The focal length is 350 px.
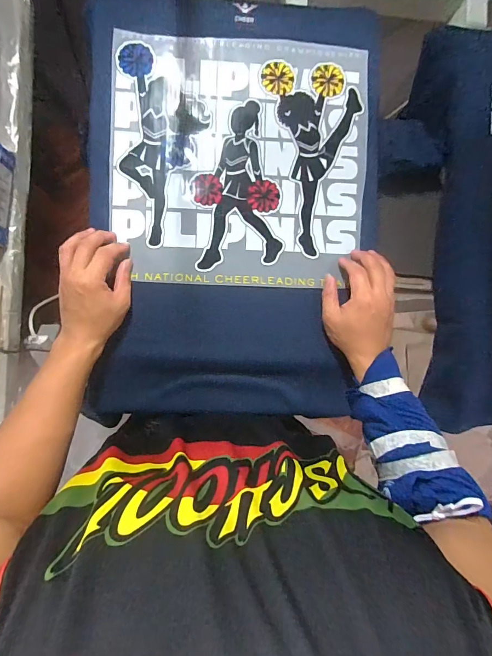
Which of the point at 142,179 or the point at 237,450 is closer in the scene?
the point at 237,450

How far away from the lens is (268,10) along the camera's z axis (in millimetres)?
534

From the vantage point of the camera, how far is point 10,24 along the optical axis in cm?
60.1

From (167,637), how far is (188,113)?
56.4cm

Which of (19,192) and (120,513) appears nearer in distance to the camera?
(120,513)

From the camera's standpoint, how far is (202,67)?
50.2 cm

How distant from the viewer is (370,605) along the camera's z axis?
193 mm

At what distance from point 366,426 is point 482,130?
0.504m

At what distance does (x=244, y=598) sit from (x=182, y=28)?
672mm

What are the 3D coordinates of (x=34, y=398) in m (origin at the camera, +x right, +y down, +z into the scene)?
(-0.241, 0.080, 0.396)

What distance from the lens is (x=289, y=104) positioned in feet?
1.705

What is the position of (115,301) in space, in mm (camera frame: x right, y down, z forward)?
(-168, -35, 450)

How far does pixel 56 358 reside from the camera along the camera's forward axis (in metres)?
0.425

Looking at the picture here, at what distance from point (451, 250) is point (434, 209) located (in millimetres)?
83

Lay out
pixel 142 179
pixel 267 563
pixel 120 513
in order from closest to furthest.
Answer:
pixel 267 563 < pixel 120 513 < pixel 142 179

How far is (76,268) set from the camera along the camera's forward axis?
17.10 inches

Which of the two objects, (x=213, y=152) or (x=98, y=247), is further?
(x=213, y=152)

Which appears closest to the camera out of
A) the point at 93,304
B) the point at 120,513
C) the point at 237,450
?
the point at 120,513

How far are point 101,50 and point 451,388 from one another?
73.9 cm

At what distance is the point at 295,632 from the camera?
17.8 centimetres

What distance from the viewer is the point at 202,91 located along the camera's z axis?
502mm

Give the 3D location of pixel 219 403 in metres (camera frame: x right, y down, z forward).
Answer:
(-0.039, 0.111, 0.520)

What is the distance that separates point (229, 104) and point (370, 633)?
1.911 ft
